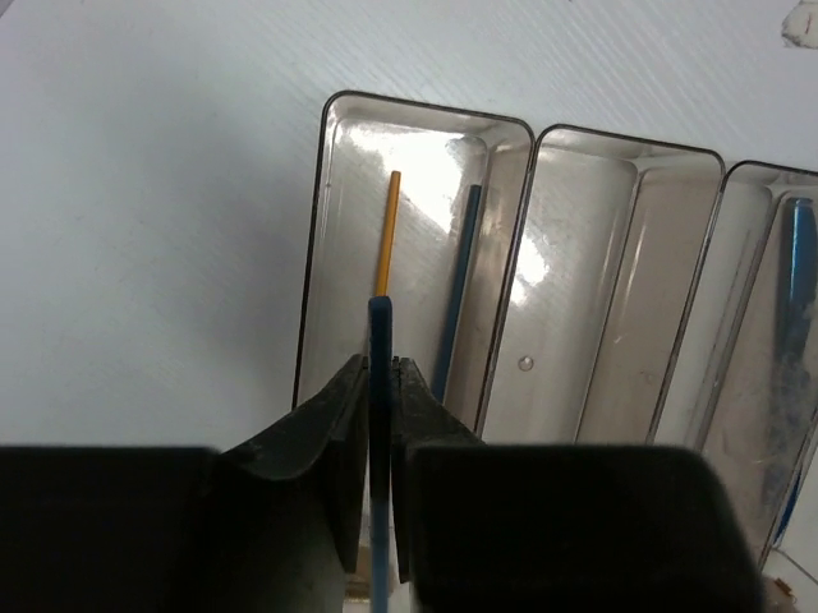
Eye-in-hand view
Check whether the end effector's approach axis comes within 0.9 inches of the thin dark blue chopstick at [473, 204].
No
What is the remaining forward travel for the fingers to reach the thin dark blue chopstick at [473, 204]? Reply in plain English.
Along where the gripper points, the separation between its tips and the thin dark blue chopstick at [473, 204] is 4.6 inches.
Along the gripper's forward direction, how far do the fingertips have left to the yellow wooden stick? Reply in plain English.
Depth-wise, along the approach, the yellow wooden stick lies in front of the fingers by 4.1 inches.
Is the closest approach of the TCP's axis to the yellow wooden stick within 1 inch?
No
